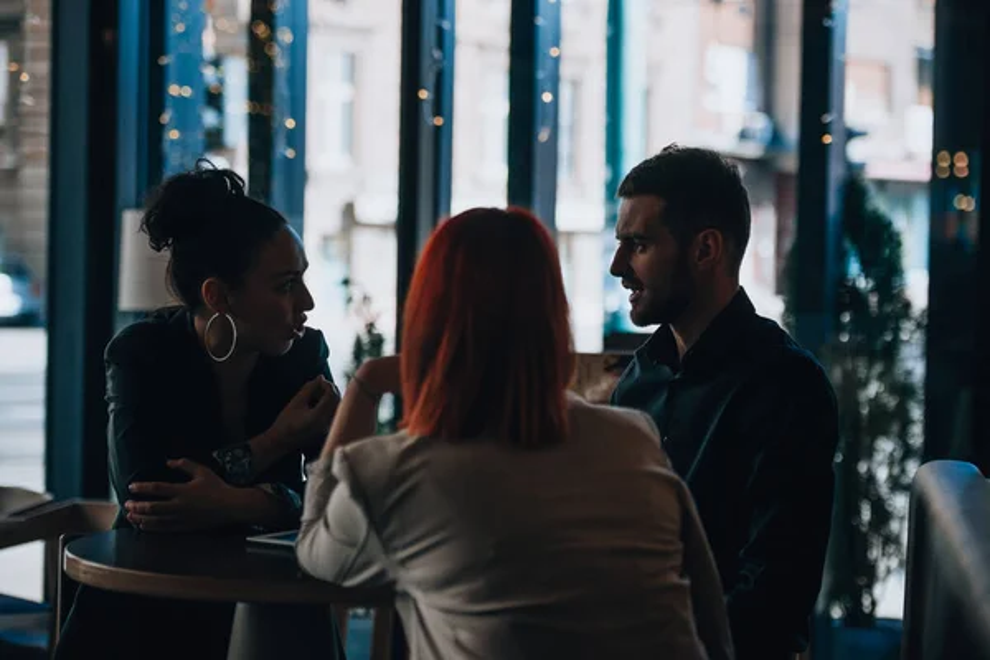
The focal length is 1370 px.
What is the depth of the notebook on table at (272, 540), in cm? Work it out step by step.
Opposite edges: (246, 539), (297, 539)
Real size ≈ 8.1 cm
Apparent size = 297 - 246 = 51 px
Distance from the camera = focal length × real size / apparent size = 1370 × 8.1 / 51 = 217.6 cm
